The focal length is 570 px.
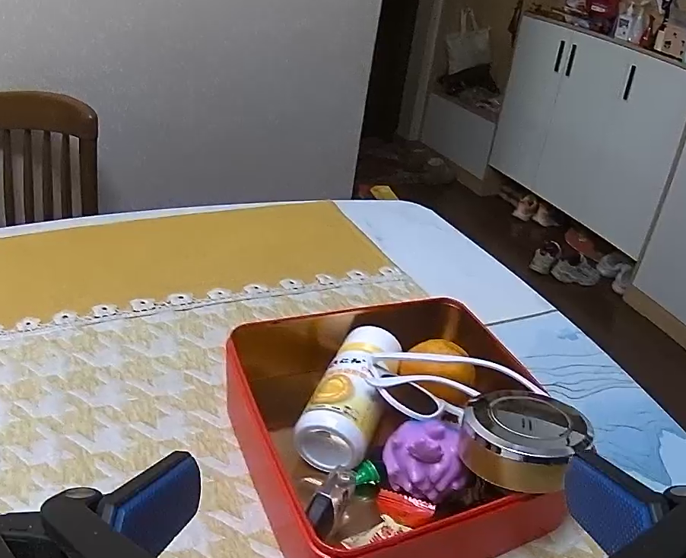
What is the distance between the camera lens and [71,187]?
1.071 metres

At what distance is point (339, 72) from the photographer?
4.460 feet

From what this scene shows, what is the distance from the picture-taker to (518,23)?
7.960 ft

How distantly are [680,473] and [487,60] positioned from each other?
302.8 centimetres

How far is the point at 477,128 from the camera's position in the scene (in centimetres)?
280.7

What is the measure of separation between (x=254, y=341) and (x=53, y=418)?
0.156 meters

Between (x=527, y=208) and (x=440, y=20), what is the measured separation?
118.7cm

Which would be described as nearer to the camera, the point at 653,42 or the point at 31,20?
the point at 31,20

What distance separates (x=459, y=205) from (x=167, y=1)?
1.892 meters

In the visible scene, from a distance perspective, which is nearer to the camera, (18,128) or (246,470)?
(246,470)

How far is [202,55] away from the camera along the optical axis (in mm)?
1190

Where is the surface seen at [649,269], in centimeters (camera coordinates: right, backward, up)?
(117.5, -197.9, 5.1)

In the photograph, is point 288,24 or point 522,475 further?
point 288,24

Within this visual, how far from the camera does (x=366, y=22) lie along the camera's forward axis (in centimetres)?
131.5

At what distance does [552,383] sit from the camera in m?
0.463

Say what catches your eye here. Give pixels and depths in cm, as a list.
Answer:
- round metal box (523, 441): 27.4 cm
- orange (449, 371): 36.7 cm
- purple toy (428, 460): 30.3 cm
- can (341, 407): 32.9 cm
- tin (428, 556): 26.5 cm

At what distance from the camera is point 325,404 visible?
33.2 cm

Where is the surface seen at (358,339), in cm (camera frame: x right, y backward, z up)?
(1.1, -39.5, -4.2)
